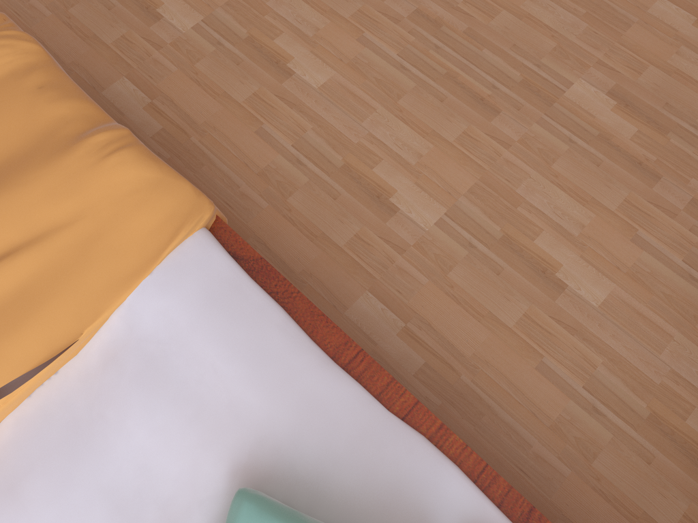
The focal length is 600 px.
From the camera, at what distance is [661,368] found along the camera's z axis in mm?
1192

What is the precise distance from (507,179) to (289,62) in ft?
1.99

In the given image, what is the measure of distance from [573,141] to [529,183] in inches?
6.3

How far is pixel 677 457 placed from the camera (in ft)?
3.70

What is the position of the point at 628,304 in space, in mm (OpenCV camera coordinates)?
(577, 89, 1246)

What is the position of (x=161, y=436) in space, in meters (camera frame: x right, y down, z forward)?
(-0.26, 0.24, 0.84)

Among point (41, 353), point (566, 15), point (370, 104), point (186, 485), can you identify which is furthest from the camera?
point (566, 15)

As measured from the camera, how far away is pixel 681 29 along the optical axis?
1.54 meters

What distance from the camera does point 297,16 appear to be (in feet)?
5.11

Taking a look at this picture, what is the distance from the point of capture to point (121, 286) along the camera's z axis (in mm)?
918

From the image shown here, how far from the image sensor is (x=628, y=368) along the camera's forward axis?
1193 mm

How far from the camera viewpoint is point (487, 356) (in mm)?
1203

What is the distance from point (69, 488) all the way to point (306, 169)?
81 centimetres

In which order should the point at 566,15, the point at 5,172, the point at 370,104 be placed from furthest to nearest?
1. the point at 566,15
2. the point at 370,104
3. the point at 5,172

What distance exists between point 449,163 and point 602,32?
22.3 inches

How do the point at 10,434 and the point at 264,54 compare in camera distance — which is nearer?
the point at 10,434

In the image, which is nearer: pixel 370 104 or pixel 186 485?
pixel 186 485

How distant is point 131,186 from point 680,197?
1.15 metres

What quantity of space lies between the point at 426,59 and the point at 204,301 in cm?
91

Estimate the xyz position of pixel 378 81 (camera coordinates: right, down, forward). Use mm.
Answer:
(72, -440, 1474)

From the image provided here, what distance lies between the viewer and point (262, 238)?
51.4 inches

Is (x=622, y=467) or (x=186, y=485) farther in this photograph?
(x=622, y=467)

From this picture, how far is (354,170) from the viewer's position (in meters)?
1.37
